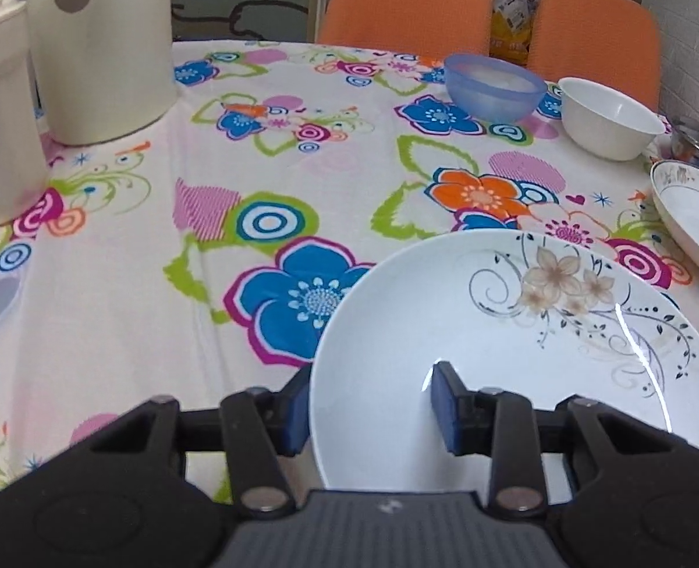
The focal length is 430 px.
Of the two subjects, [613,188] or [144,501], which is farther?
[613,188]

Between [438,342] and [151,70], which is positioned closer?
[438,342]

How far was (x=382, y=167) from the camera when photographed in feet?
0.949

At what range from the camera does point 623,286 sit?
0.562ft

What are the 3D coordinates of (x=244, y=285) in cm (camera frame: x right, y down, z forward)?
(-5.1, 0.1, 20.8)

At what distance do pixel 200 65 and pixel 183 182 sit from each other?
0.240m

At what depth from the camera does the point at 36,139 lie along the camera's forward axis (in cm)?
22.9

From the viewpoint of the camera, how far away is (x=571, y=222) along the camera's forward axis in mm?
264

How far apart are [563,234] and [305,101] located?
24.4cm

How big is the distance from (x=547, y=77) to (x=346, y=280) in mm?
875

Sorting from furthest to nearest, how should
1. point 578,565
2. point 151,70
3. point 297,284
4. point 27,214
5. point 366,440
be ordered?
point 151,70 > point 27,214 > point 297,284 > point 366,440 > point 578,565

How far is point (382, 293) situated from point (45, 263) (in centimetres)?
19.5

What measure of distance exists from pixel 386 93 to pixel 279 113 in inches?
4.28

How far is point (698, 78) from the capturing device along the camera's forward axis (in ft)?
2.472

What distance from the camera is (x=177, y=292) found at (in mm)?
202

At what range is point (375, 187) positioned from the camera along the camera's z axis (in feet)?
0.893

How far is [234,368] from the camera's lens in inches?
6.93

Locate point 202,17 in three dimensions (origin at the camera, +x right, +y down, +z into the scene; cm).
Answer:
(-55.4, -93.9, 128.1)

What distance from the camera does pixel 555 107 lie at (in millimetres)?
414

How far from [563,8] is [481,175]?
79.5 centimetres

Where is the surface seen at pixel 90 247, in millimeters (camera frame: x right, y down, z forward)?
(-151, -20, 218)

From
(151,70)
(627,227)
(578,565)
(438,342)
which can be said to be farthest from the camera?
(151,70)

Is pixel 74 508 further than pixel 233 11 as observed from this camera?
No
